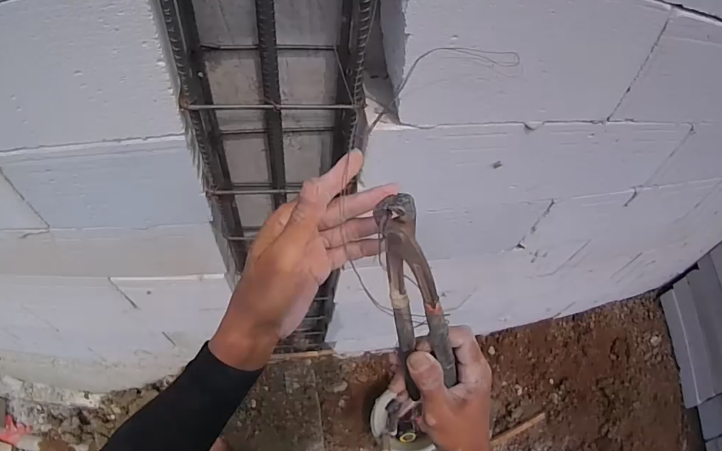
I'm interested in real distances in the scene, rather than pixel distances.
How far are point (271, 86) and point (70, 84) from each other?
0.206 m

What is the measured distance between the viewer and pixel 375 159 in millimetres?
537

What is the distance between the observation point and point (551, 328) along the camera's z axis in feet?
4.948

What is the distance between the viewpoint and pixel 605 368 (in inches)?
56.56

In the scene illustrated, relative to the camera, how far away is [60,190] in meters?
0.467

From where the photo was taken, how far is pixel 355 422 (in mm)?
1372

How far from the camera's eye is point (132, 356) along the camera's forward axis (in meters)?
1.219

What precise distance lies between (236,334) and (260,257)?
6.6 cm

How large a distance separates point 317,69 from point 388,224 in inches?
11.23

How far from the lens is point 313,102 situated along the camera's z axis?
560 millimetres

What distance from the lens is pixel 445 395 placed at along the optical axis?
0.355 meters

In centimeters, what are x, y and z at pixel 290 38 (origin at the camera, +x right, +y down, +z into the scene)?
(-7.7, -21.5, 47.0)

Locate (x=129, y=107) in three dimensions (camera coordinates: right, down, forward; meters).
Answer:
(-0.228, -0.115, 0.381)

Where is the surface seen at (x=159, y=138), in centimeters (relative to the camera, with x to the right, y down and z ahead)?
(-21.7, -9.3, 43.1)

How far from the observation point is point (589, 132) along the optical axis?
549 mm
